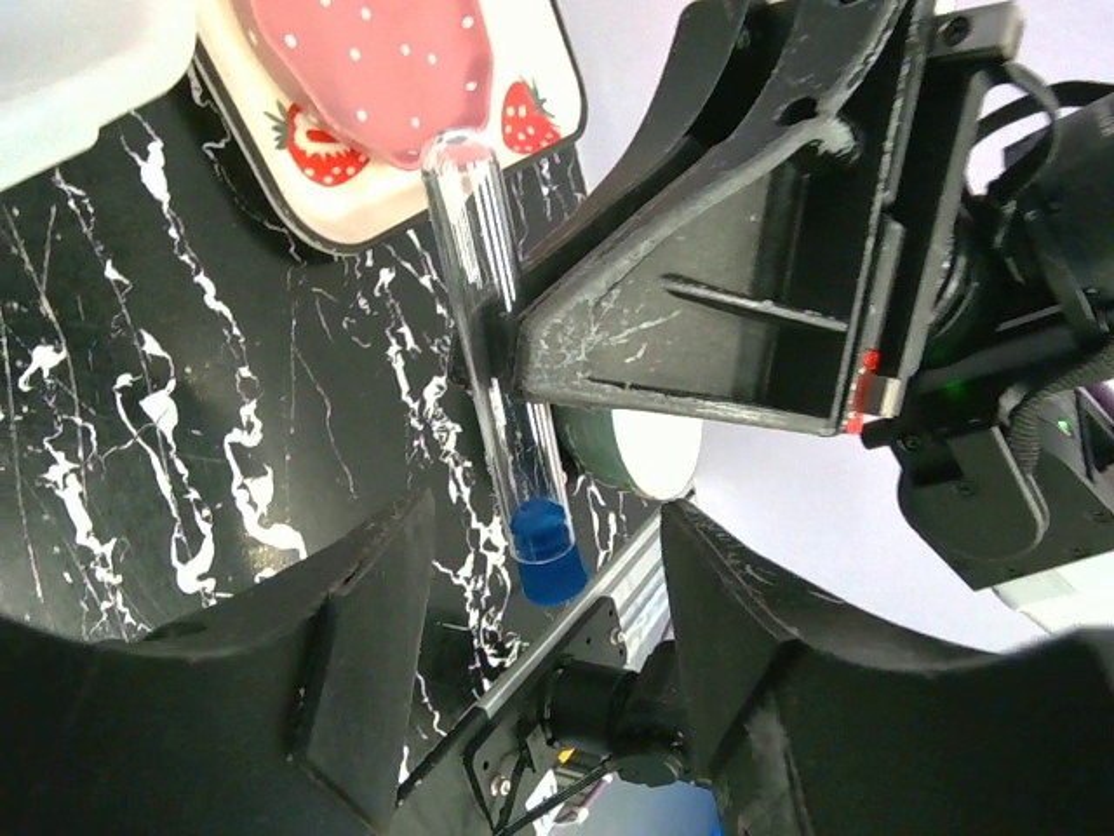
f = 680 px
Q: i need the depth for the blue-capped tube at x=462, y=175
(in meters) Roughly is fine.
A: 0.10 metres
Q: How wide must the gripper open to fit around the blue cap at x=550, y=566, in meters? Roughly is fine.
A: 0.01 metres
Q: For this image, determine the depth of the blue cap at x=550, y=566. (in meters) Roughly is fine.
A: 0.12 metres
